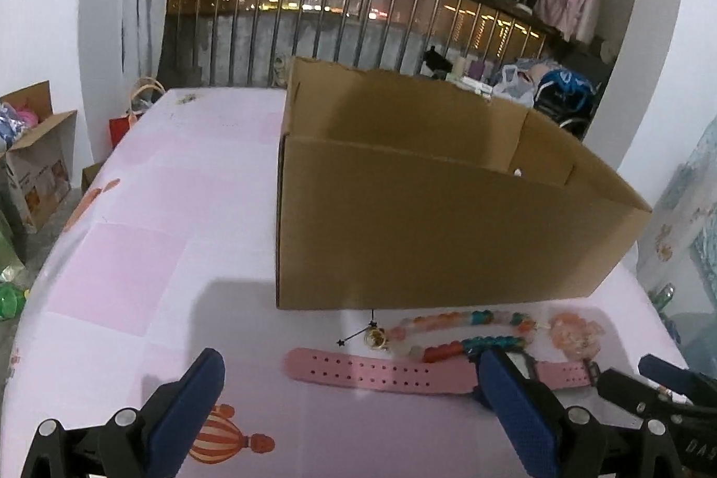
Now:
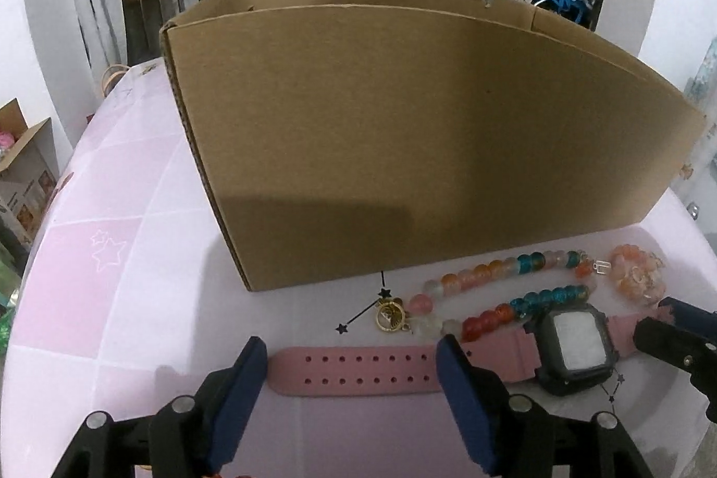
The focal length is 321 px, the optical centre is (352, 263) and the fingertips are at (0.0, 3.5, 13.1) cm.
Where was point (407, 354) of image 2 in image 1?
[383, 365]
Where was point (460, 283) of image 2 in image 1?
[427, 324]
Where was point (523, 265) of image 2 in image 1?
[476, 318]
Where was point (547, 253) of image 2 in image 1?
[496, 312]
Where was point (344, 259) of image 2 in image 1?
[349, 296]
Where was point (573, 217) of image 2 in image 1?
[525, 289]
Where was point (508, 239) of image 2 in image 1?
[473, 299]
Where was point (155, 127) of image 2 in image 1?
[200, 160]
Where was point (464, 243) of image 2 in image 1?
[439, 298]
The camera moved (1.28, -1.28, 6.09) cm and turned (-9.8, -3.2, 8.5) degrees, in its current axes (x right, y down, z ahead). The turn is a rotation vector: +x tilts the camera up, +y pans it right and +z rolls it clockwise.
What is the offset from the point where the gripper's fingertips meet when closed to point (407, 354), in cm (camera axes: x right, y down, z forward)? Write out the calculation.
Same point in image 1: (383, 365)
Lens distortion: small
Without the rotation = (383, 365) rotated by (9.8, 3.2, -8.5) degrees = (410, 301)
Disparity in y = 301 - 354 = -53 px
Pixels from centre = 301 - 263 = 38 px
Depth = (focal length · move down - pixels from centre · move ahead) / disparity = (321 · (-1.28) - 38 · 6.09) / (-53) = (-410.88 - 231.42) / (-53) = -642.3 / (-53) = 12.1 cm
Right of the camera ≈ 2.1 cm
Down from the camera ≈ 3.6 cm
Offset = (right, down, depth) - fingertips = (2.1, 3.6, 12.1) - (0.0, 3.5, 13.1) = (2.1, 0.1, -1.0) cm
Would closing now pinch that exact spot? maybe
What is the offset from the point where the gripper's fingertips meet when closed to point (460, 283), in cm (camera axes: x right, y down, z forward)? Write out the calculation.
Same point in image 1: (427, 324)
Lens distortion: small
Without the rotation = (427, 324) rotated by (9.8, 3.2, -8.5) degrees = (449, 256)
Disparity in y = 256 - 283 = -27 px
Pixels from centre = 256 - 263 = -7 px
Depth = (focal length · move down - pixels from centre · move ahead) / disparity = (321 · (-1.28) - (-7) · 6.09) / (-27) = (-410.88 - (-42.63)) / (-27) = -368.25 / (-27) = 13.6 cm
Right of the camera = (x - centre x) · depth / focal length = (460 - 352) · 13.6 / 321 = 4.6 cm
Down from the camera = (y - centre y) · depth / focal length = (283 - 263) · 13.6 / 321 = 0.8 cm
Offset = (right, down, depth) - fingertips = (4.6, 0.8, 13.6) - (0.0, 3.5, 13.1) = (4.6, -2.7, 0.5) cm
Would closing now pinch that exact spot? no
